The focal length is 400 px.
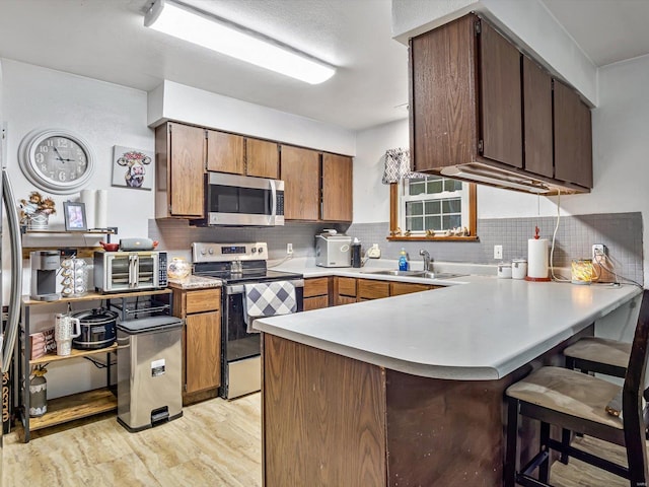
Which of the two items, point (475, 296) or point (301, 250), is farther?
point (301, 250)

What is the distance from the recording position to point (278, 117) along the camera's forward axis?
3797 millimetres

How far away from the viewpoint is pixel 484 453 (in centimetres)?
156

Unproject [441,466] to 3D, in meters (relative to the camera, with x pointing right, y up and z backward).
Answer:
(0.39, -0.74, -1.35)

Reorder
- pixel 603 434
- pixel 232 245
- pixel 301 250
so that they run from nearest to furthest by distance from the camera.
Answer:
1. pixel 603 434
2. pixel 232 245
3. pixel 301 250

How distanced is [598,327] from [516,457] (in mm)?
1534

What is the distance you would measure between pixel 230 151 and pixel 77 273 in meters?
1.53

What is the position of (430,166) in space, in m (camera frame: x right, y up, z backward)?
(0.48, 0.34, -1.82)

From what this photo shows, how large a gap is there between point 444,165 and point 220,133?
2.26 metres

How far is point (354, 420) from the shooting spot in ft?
3.92

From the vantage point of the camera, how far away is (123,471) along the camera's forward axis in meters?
2.10

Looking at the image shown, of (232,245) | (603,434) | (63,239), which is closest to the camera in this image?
(603,434)

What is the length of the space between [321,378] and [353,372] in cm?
14

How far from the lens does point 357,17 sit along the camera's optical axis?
2182 mm

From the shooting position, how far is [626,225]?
2.68m

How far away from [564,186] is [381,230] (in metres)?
2.00

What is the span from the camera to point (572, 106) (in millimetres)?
2521

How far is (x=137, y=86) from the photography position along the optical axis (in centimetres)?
323

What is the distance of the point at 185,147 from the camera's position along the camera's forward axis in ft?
10.6

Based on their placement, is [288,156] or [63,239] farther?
[288,156]

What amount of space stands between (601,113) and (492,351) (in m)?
2.54

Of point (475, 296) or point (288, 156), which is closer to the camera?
point (475, 296)

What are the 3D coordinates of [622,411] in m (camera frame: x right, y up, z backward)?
(0.96, -0.54, -1.30)
